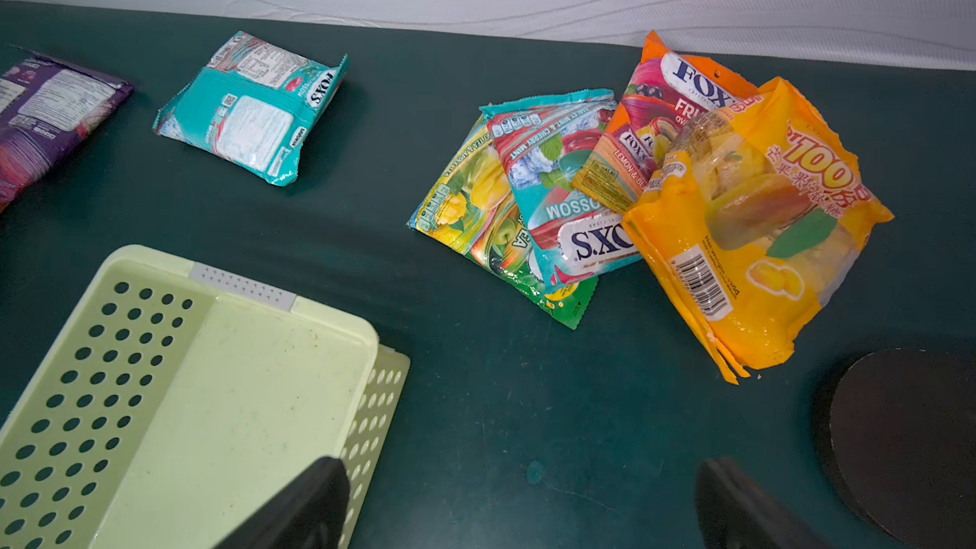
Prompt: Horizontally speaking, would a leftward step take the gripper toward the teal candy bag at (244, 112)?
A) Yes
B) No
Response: A

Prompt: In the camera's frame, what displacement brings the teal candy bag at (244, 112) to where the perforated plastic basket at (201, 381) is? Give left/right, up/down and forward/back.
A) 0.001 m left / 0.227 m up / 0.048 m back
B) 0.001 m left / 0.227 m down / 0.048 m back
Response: B

